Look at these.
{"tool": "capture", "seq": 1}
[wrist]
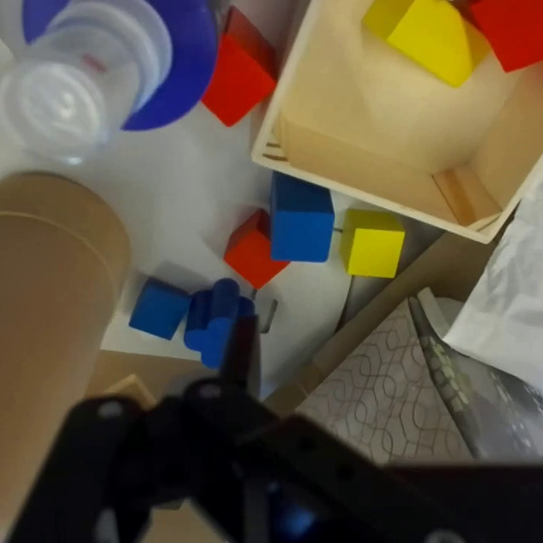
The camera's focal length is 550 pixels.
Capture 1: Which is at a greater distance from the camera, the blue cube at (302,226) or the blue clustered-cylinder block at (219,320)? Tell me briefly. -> The blue clustered-cylinder block, by depth.
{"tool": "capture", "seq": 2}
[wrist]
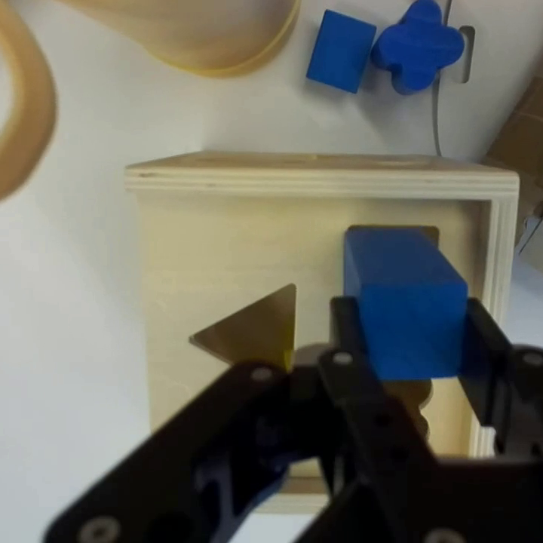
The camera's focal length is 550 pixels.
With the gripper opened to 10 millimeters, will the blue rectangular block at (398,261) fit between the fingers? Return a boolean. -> False
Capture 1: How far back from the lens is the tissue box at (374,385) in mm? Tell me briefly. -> Maybe 304 millimeters.
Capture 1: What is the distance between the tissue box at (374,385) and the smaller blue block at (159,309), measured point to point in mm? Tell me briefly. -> That's roughly 145 millimeters.
